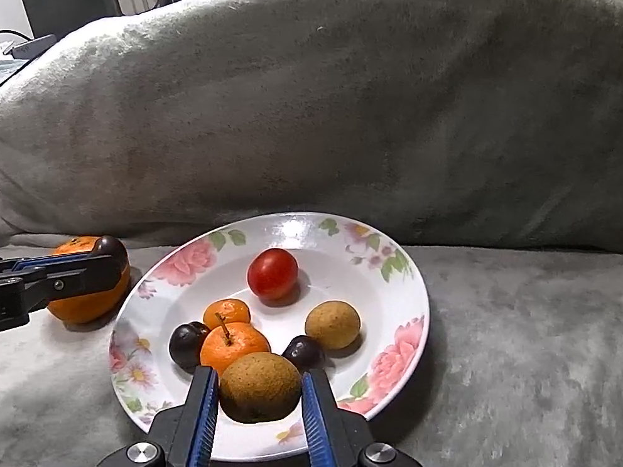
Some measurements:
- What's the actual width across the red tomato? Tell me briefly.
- Best guess: 33 millimeters.
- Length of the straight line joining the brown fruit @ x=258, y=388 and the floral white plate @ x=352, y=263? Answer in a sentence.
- I get 141 millimeters.
